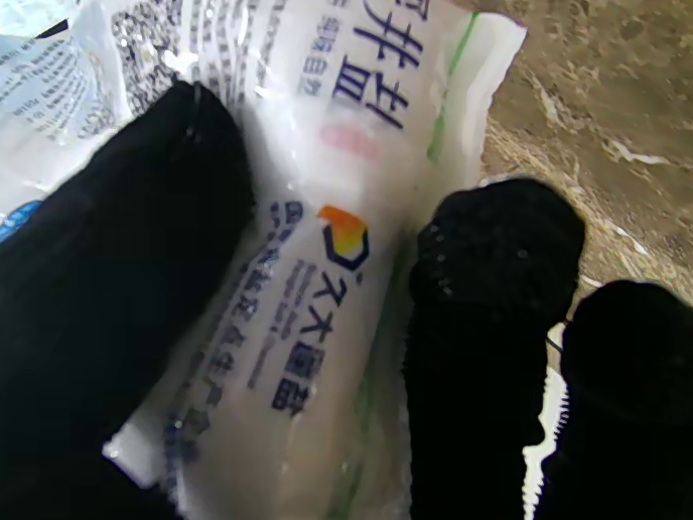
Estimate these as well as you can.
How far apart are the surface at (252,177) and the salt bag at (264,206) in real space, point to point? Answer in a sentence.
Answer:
The surface at (252,177) and the salt bag at (264,206) sit about 5 mm from each other.
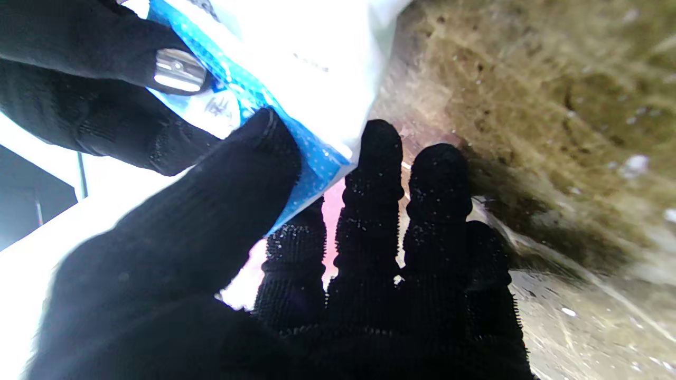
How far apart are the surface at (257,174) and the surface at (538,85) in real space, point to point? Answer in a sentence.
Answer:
The surface at (257,174) and the surface at (538,85) sit about 65 mm from each other.
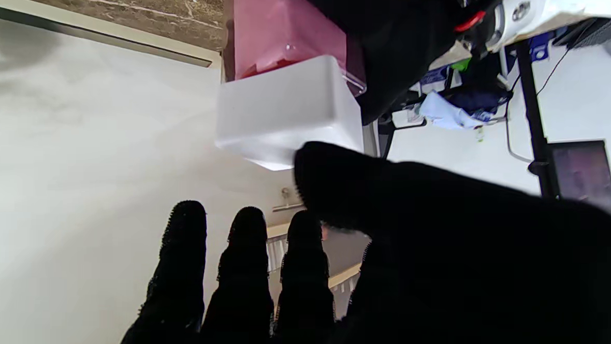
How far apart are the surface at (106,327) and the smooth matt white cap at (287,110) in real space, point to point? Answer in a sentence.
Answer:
The surface at (106,327) and the smooth matt white cap at (287,110) sit about 605 mm from each other.
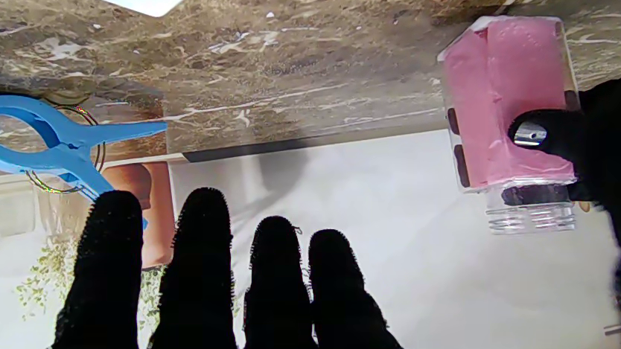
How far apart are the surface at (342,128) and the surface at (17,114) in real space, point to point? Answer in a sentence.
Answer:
The surface at (342,128) and the surface at (17,114) sit about 373 mm from each other.
